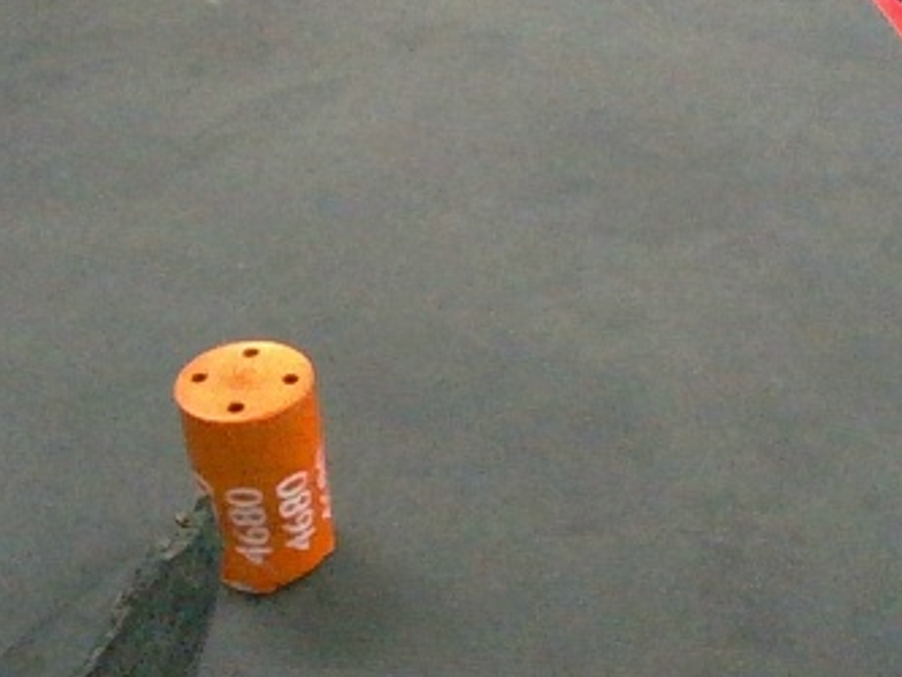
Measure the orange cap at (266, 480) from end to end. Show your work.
True size ~ 8.5 cm
Edges: (235, 345), (289, 580)
Size in pixels = sqrt((289 - 235)**2 + (580 - 345)**2) = 241 px
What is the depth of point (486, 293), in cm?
57.4
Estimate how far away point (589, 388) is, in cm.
50.2
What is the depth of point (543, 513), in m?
0.426
